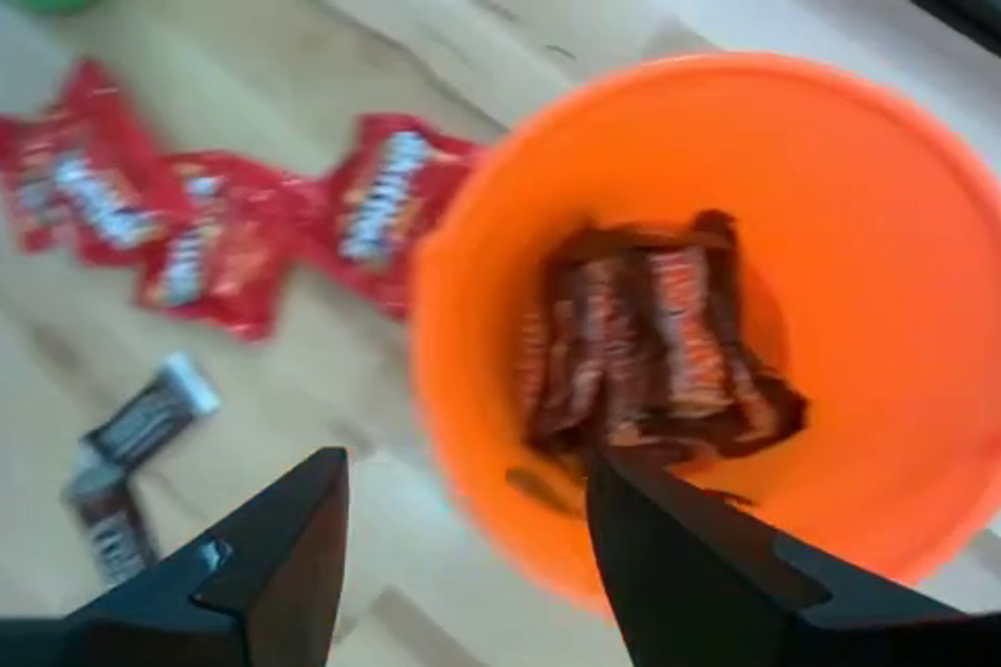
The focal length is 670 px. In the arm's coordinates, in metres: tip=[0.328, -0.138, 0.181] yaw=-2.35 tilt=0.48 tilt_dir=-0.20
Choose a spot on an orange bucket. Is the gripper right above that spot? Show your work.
Orange bucket: at (892, 281)
Spot straight below the gripper: (553, 431)
Error right in the image: about 0.097 m
Error up in the image: about 0.047 m
Image right, in the arm's axes = (cos(yaw), sin(yaw)) = (cos(-2.35), sin(-2.35)) = (-0.703, -0.711)
Image up, in the arm's axes = (-sin(yaw), cos(yaw)) = (0.711, -0.703)
Move = error right * image right + error up * image up = 0.097 * (-0.703, -0.711) + 0.047 * (0.711, -0.703) = (-0.035, -0.102) m
Goal = tip + move = (0.328, -0.138) + (-0.035, -0.102) = (0.293, -0.240) m
Length of the move = sqrt((-0.035)^2 + (-0.102)^2) = 0.108 m
Lined up (within 0.02 m)? 0.108 >= 0.02, so no
